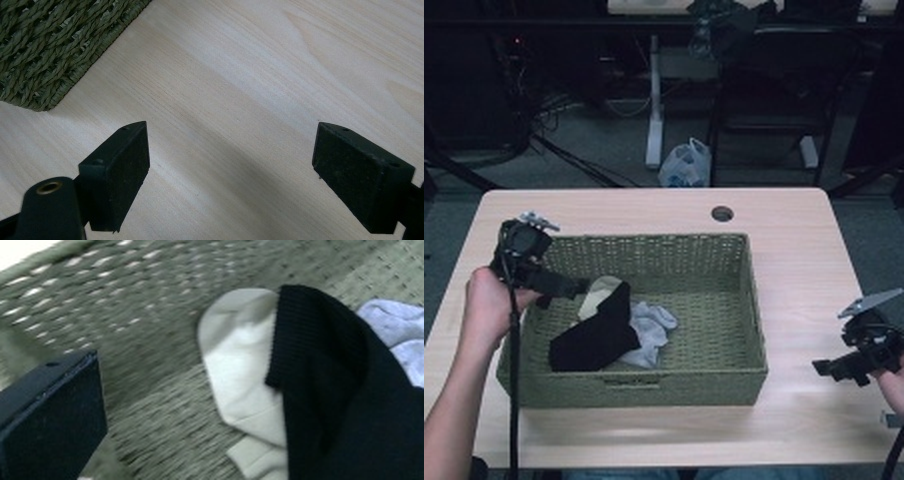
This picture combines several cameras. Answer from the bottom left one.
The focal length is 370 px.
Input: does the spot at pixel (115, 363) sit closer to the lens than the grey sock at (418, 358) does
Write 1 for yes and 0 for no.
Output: 0
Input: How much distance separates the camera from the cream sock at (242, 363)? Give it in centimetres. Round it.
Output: 27 cm
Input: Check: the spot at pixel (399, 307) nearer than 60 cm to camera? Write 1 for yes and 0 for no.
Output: 1
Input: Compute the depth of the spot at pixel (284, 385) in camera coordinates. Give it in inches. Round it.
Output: 10 in
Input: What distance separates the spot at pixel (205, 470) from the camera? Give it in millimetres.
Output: 253 mm
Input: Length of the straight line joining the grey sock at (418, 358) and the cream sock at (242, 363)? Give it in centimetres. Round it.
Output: 12 cm
